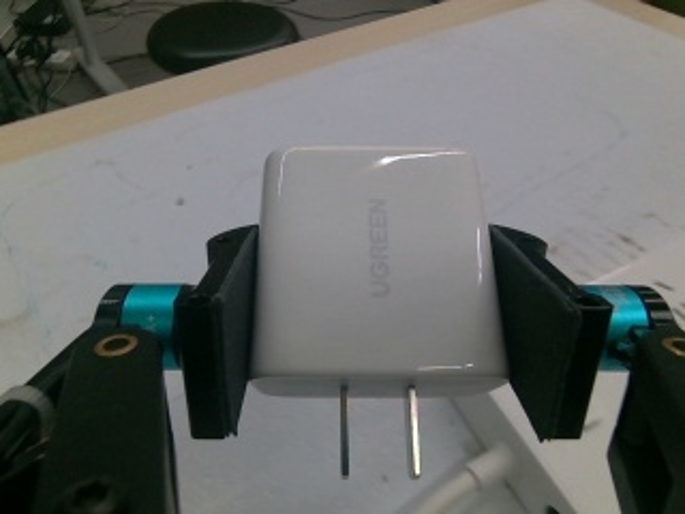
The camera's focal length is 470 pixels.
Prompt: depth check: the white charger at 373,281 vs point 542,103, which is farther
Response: That's point 542,103.

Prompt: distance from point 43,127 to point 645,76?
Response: It's about 504 millimeters.

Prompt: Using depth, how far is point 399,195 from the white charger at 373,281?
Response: Estimated: 17 millimeters.

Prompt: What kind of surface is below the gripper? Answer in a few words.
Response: A marked, whitish tabletop

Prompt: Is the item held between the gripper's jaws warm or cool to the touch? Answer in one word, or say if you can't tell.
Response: Unknown

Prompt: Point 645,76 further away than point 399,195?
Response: Yes.

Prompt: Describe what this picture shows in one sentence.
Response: A gripper with black jaws and blue joints holds a white UGREEN charger with two metal prongs above a whitish table, with a dark round stool in the background.

